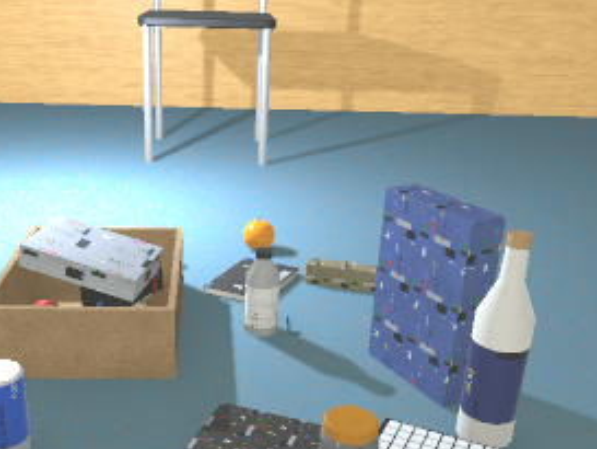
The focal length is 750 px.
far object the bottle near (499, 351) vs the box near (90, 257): box
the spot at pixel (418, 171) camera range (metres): 2.5
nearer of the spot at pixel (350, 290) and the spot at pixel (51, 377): spot at pixel (51, 377)
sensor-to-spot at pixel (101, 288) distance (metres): 1.2
